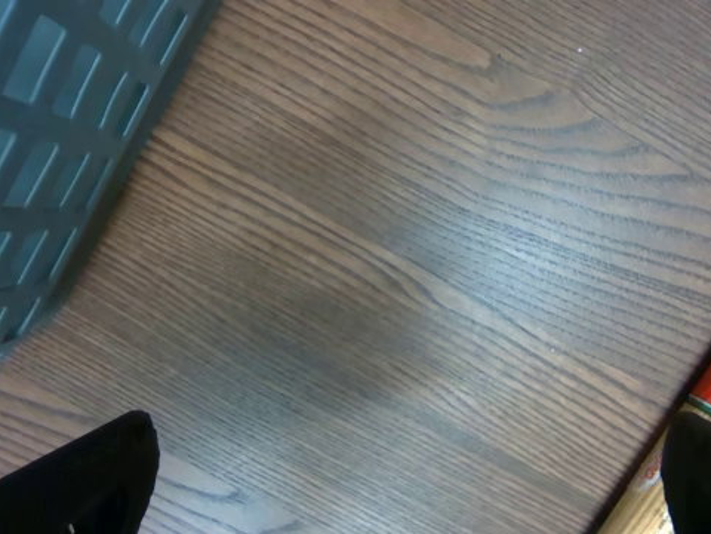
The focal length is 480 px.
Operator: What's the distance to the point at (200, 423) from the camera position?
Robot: around 28.2 cm
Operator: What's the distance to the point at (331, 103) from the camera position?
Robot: around 26.9 cm
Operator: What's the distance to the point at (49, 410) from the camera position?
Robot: around 28.8 cm
